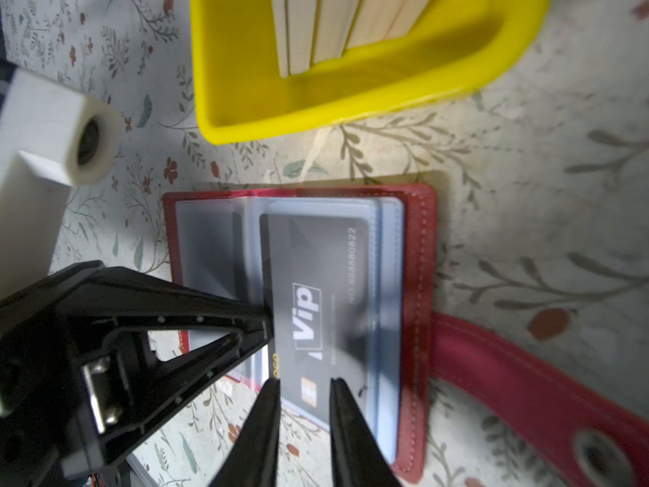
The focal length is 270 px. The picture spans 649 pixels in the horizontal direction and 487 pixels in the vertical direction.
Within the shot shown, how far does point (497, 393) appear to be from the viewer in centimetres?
9.0

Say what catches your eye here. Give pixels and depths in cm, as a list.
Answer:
- open red card holder [419,270]: 9.5 cm
- credit card [321,270]: 10.8 cm

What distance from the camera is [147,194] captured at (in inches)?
7.78

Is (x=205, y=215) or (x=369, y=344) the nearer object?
(x=369, y=344)

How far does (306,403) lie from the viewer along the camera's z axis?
121mm

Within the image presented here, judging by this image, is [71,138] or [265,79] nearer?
[71,138]

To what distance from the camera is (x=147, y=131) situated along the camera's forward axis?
187mm

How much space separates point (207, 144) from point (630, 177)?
0.558ft

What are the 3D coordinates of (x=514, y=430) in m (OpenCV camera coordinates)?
(0.059, 0.054, 0.090)

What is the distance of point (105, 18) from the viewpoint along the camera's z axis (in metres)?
0.202

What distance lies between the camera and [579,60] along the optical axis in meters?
0.073

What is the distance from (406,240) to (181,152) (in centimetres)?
15.0

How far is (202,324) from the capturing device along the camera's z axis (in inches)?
4.50

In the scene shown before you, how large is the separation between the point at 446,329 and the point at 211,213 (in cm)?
12.3

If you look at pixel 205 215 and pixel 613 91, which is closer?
pixel 613 91

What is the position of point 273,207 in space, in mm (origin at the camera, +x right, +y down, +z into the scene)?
(-23, -15, 118)

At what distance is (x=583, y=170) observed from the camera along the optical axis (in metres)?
0.075

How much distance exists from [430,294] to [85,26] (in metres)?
0.336
